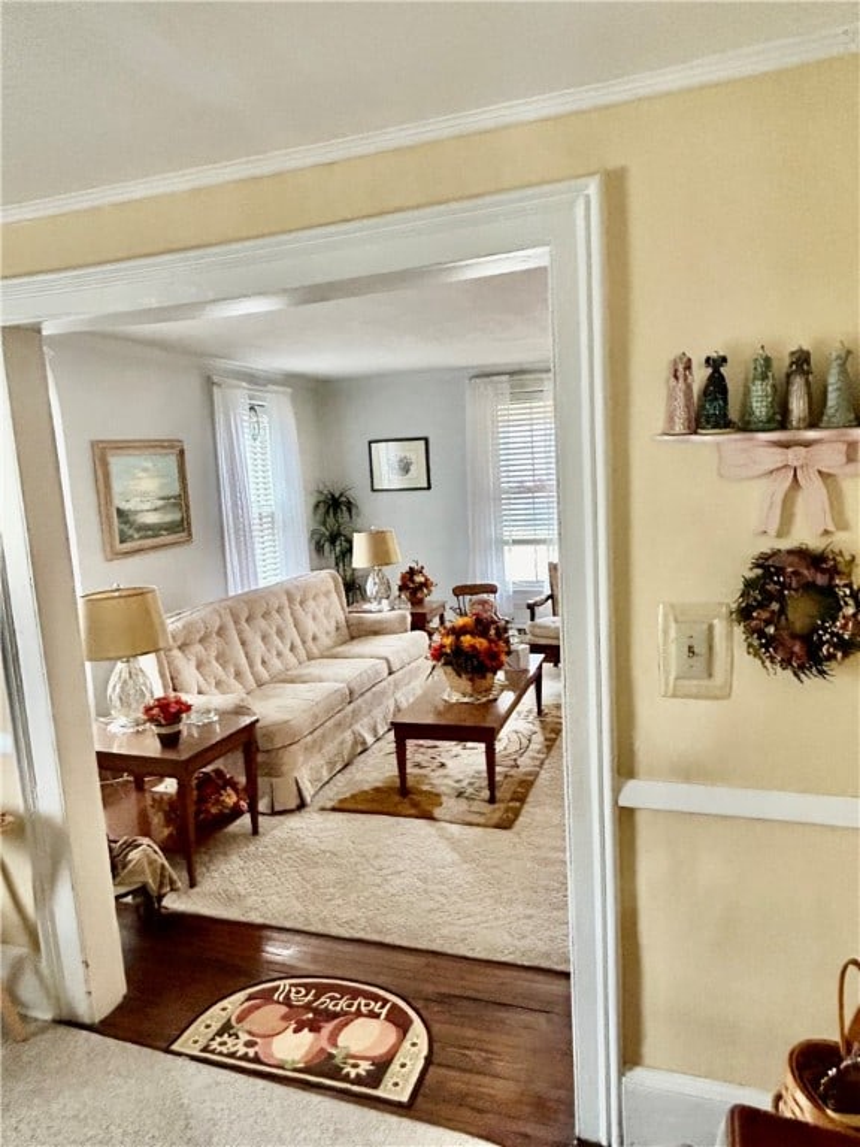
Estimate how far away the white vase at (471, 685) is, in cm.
410.9
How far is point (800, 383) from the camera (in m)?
1.457
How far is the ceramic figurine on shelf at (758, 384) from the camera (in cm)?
148.6
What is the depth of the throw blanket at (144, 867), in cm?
285.9
